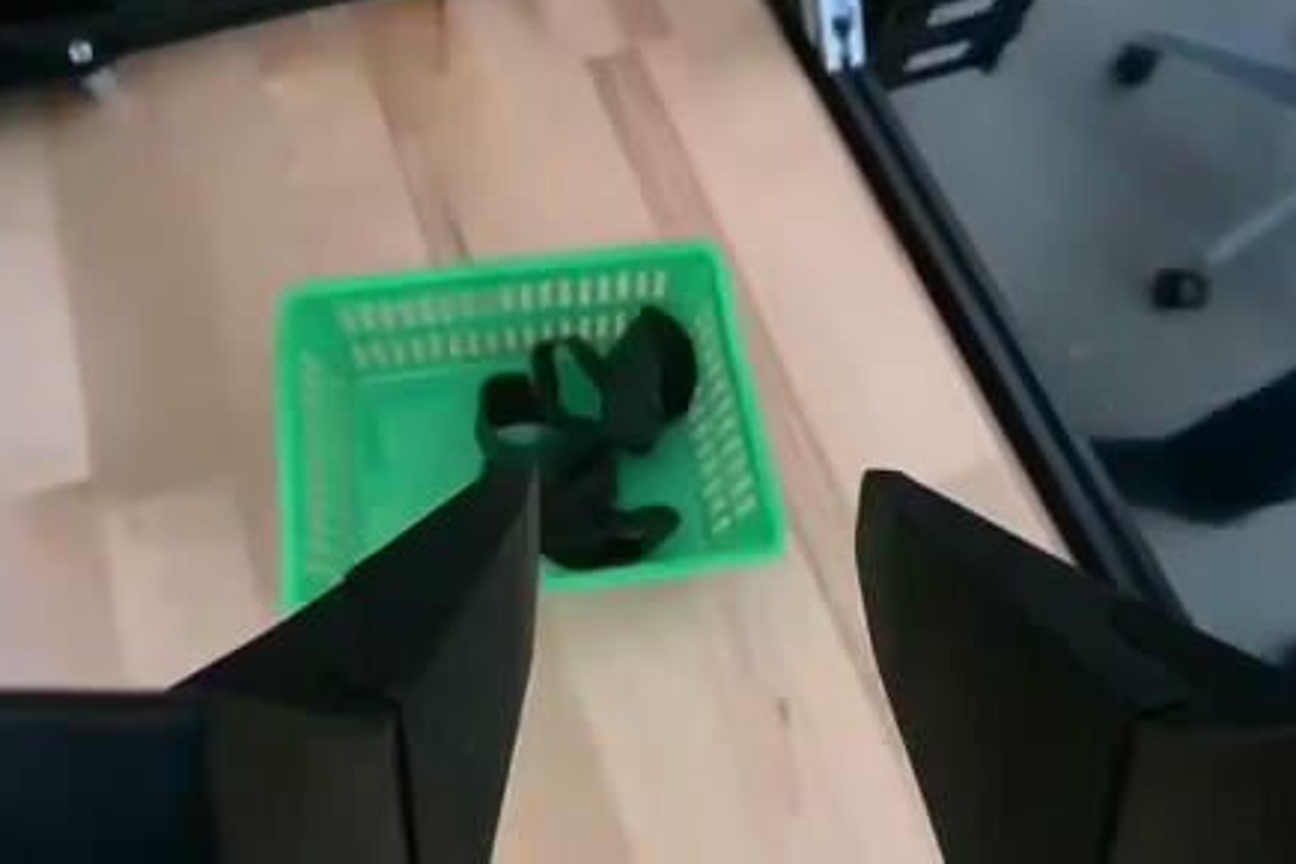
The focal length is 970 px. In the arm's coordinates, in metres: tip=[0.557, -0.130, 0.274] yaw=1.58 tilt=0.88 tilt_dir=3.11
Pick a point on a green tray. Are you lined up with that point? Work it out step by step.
Green tray: pixel (332, 433)
Going straight down, the gripper lands at: (600, 785)
Error right in the image ~ -0.106 m
Error up in the image ~ 0.122 m
Image right, in the arm's axes = (cos(yaw), sin(yaw)) = (cos(1.58), sin(1.58)) = (-0.009, 1.000)
Image up, in the arm's axes = (-sin(yaw), cos(yaw)) = (-1.000, -0.009)
Move = error right * image right + error up * image up = -0.106 * (-0.009, 1.000) + 0.122 * (-1.000, -0.009) = (-0.121, -0.107) m
Target = tip + move = (0.557, -0.130) + (-0.121, -0.107) = (0.436, -0.237) m
Distance to move = sqrt((-0.121)**2 + (-0.107)**2) = 0.162 m
Lined up (within 0.02 m)? 0.162 >= 0.02, so no
